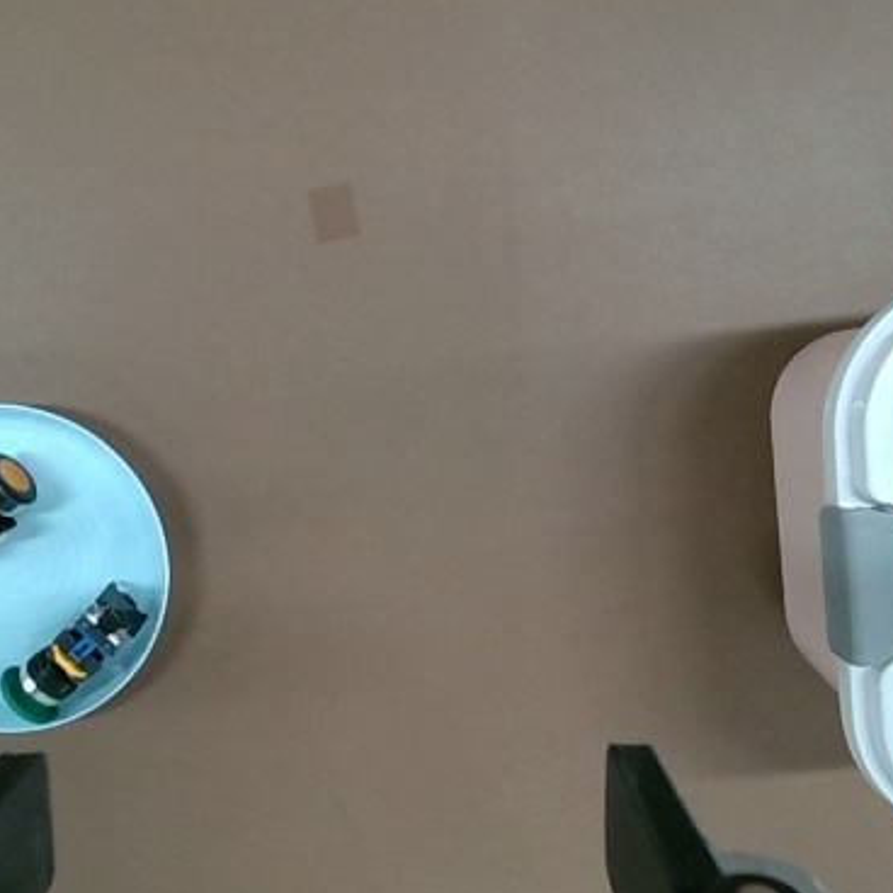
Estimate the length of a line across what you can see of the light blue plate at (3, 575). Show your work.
Physical size ≈ 18.3 cm
Endpoints: (3, 406), (3, 731)
Apparent size = 731 - 406 = 325 px
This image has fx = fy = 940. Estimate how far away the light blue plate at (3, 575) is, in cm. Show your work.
Depth = focal length * physical size / apparent size = 940 * 18.3 / 325 = 52.9 cm
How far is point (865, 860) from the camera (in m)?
0.54
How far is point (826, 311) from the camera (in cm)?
51.7
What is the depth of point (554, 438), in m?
0.53
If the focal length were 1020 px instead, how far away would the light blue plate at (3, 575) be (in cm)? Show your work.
Depth = focal length * physical size / apparent size = 1020 * 18.3 / 325 = 57.4 cm
